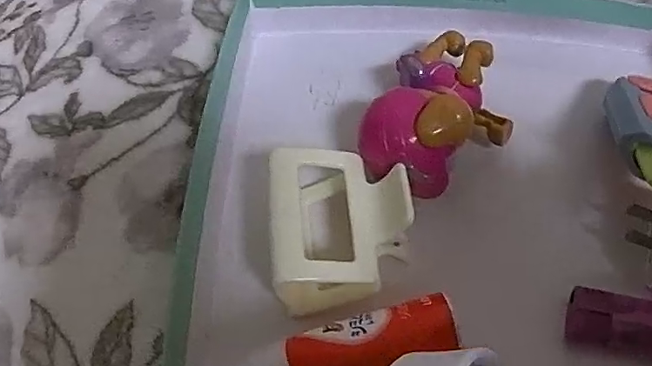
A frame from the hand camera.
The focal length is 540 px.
Q1. Splitting the picture with one vertical line so the purple tube near [626, 328] and the cream hair clip land on different sides, which side gets the cream hair clip: right or left?
A1. Left.

Q2. To shift the view from the purple tube near [626, 328] toward the cream hair clip, should the camera pan right or left?
A2. Left.

Q3. Looking at this photo's reflection in a mirror, which side of the picture is the green-rimmed white tray near [186, 276] on, right or left?
A3. Right.

